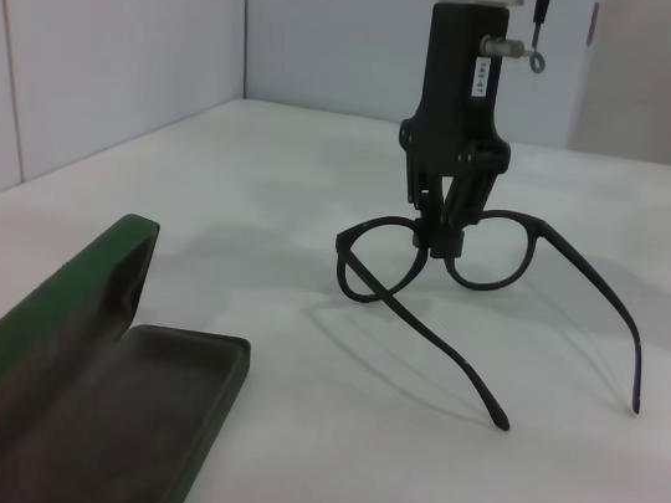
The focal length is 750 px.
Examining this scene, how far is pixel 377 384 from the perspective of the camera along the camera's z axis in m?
0.389

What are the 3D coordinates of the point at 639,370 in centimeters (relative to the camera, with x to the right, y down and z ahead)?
(16.6, 6.6, 41.7)

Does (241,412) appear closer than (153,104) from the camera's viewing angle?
Yes

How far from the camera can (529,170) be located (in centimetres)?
74.8

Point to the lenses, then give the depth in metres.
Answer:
[498, 252], 0.557 metres

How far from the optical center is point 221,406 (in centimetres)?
34.9

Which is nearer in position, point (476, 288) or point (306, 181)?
point (476, 288)

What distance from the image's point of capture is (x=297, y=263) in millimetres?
515

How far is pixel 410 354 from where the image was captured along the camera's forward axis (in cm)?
41.8

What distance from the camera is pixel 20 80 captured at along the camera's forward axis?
57.6 centimetres

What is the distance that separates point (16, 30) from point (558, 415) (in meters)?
0.459

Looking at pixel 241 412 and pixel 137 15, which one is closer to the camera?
pixel 241 412

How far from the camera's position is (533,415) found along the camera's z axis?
0.375 m

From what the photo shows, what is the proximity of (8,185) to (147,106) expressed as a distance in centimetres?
19.7

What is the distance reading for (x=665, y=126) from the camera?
1617mm

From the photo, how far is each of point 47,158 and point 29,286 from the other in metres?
0.199

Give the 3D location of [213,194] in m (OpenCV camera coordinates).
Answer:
(-0.100, -0.047, 0.622)

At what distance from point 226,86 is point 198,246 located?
422 mm
